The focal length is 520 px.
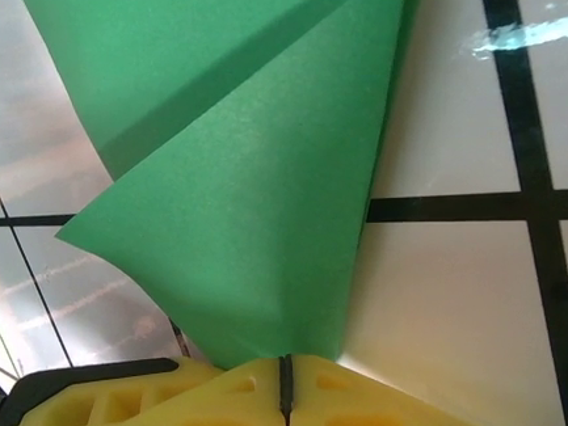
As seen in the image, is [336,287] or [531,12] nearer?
[531,12]

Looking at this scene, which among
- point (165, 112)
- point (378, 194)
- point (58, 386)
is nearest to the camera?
point (378, 194)

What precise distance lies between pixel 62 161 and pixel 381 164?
10.8 centimetres

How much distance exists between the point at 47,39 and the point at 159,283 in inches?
2.69

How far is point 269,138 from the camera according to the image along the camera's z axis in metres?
0.078

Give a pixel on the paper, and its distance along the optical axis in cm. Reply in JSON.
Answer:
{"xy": [239, 112], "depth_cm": 7.7}

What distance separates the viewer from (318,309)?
0.306 ft

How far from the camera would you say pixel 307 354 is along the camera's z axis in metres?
0.092

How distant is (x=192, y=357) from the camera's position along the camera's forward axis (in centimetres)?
14.4

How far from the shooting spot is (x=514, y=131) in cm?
6.3

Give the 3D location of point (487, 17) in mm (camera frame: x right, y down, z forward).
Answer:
(24, -23, 60)

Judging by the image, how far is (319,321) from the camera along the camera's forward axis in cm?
9.5

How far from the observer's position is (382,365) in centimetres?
9.5

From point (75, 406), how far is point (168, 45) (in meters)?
0.083

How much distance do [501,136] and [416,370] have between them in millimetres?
45

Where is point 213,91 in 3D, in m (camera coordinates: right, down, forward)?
(-0.013, -0.022, 0.092)

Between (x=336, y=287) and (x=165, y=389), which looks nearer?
(x=336, y=287)

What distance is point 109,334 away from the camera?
7.04 inches
